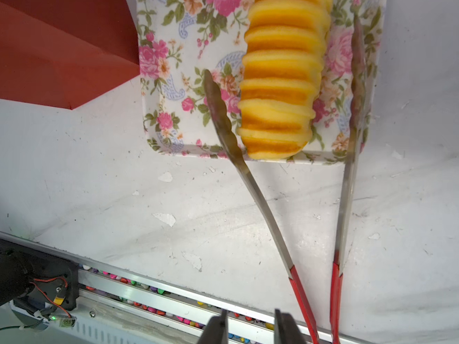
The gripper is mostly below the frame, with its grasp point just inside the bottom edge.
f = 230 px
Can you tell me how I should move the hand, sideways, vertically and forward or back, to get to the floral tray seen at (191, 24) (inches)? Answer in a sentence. The move is 2.3 inches left, 4.9 inches up and 8.1 inches forward.
